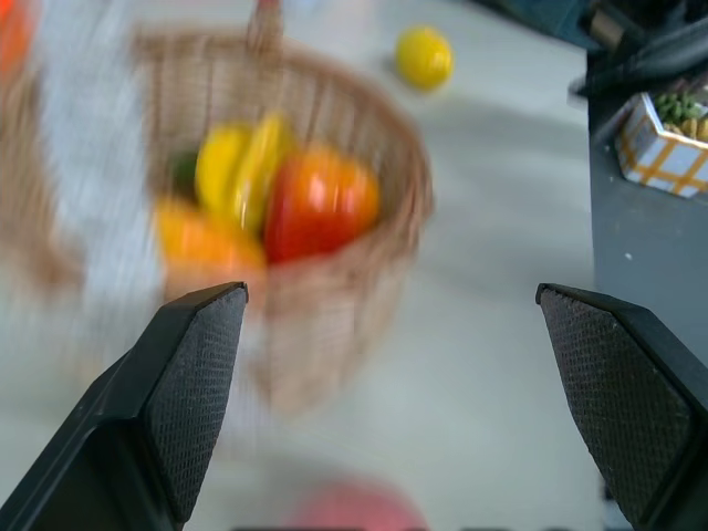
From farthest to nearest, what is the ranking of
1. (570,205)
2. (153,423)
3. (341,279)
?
(570,205), (341,279), (153,423)

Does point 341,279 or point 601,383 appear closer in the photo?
point 601,383

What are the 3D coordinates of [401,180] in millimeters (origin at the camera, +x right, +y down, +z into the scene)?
(24, -43, 222)

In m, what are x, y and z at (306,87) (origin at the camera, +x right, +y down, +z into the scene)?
(-0.028, -0.108, 0.263)

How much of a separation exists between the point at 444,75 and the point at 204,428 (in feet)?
1.492

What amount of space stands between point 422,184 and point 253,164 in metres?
0.096

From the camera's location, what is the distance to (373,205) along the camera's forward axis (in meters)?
0.215

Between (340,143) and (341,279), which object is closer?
(341,279)

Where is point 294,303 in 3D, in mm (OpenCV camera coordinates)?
(-19, 12, 143)

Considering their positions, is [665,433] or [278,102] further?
[278,102]

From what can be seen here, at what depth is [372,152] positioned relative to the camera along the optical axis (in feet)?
0.826

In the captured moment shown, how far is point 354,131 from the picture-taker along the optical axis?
260mm

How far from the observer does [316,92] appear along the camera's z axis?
0.861 feet

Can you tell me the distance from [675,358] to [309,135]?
0.818ft

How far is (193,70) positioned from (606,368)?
258mm

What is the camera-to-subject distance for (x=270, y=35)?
0.246 meters

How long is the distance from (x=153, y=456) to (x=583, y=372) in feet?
0.250

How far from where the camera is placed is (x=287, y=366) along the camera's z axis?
0.599 ft

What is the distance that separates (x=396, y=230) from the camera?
17.4 centimetres

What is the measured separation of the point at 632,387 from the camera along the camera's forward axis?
6.9 cm

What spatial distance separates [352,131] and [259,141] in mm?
55

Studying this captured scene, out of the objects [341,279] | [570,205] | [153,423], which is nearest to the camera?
[153,423]

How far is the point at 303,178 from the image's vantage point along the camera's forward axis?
0.677ft
